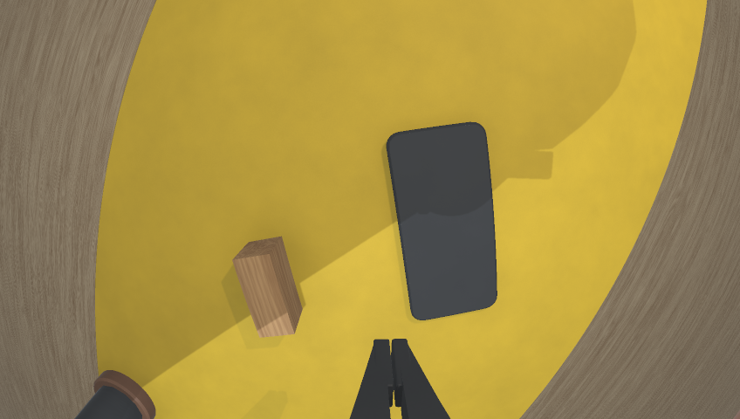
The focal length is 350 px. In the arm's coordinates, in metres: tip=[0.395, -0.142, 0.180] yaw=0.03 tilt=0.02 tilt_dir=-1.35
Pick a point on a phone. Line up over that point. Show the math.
Phone: pixel (445, 218)
Going straight down, the gripper lands at: (379, 241)
Error right in the image ≈ 0.051 m
Error up in the image ≈ 0.021 m
Image right, in the arm's axes = (cos(yaw), sin(yaw)) = (cos(0.03), sin(0.03)) = (1.000, 0.030)
Image up, in the arm's axes = (-sin(yaw), cos(yaw)) = (-0.030, 1.000)
Move = error right · image right + error up · image up = 0.051 · (1.000, 0.030) + 0.021 · (-0.030, 1.000) = (0.050, 0.023) m
New position = tip + move = (0.395, -0.142) + (0.050, 0.023) = (0.445, -0.119) m
Distance to move = √(0.050² + 0.023²) = 0.055 m
Already lined up (within 0.02 m)? 0.055 ≥ 0.02, so no
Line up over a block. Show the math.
Block: pixel (269, 286)
Going straight down, the gripper lands at: (379, 241)
Error right in the image ≈ -0.082 m
Error up in the image ≈ -0.022 m
Image right, in the arm's axes = (cos(yaw), sin(yaw)) = (cos(0.03), sin(0.03)) = (1.000, 0.030)
Image up, in the arm's axes = (-sin(yaw), cos(yaw)) = (-0.030, 1.000)
Move = error right · image right + error up · image up = -0.082 · (1.000, 0.030) + (-0.022) · (-0.030, 1.000) = (-0.081, -0.024) m
New position = tip + move = (0.395, -0.142) + (-0.081, -0.024) = (0.314, -0.166) m
Distance to move = √((-0.081)² + (-0.024)²) = 0.084 m
Already lined up (within 0.02 m)? 0.084 ≥ 0.02, so no
